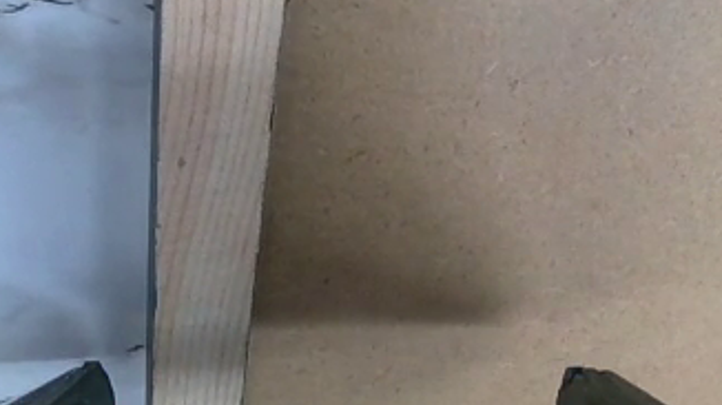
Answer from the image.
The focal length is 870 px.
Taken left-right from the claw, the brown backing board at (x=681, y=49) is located 2.3 in right.
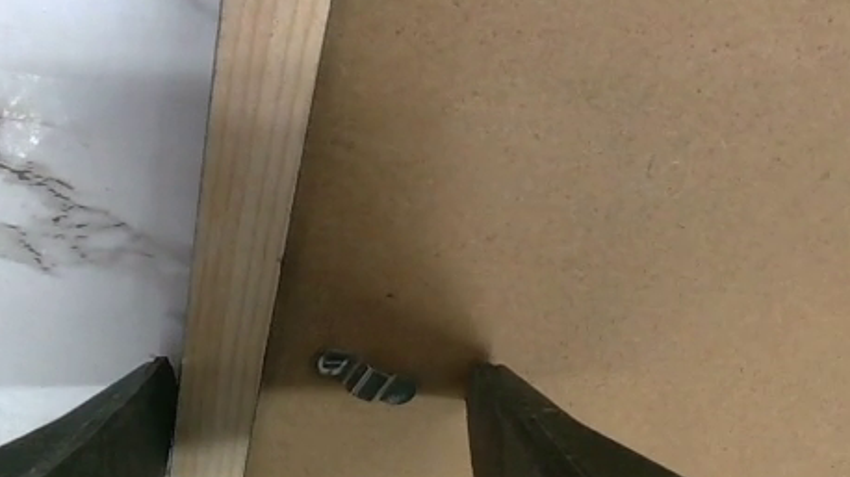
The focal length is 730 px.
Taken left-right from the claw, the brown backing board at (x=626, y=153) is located 2.2 in right.
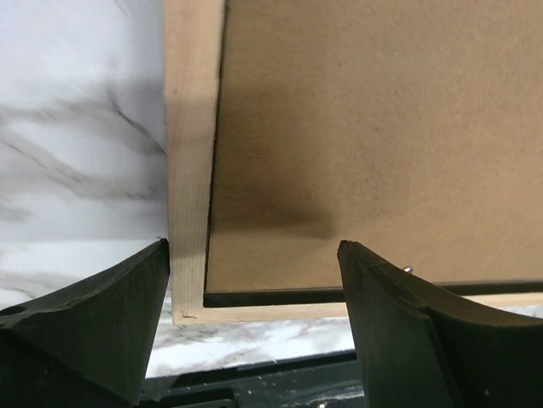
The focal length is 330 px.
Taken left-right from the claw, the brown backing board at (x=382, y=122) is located 2.0 in right.
